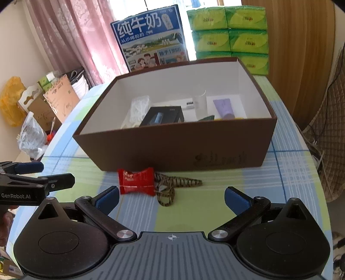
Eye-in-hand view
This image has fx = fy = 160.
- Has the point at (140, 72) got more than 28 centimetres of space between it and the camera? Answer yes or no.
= yes
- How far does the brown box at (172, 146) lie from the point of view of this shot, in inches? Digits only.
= 9.9
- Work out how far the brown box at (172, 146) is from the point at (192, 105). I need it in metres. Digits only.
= 0.222
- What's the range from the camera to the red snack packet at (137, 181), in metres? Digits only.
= 0.286
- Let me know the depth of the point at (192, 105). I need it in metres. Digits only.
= 0.431
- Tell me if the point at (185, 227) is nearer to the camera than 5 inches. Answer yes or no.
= no
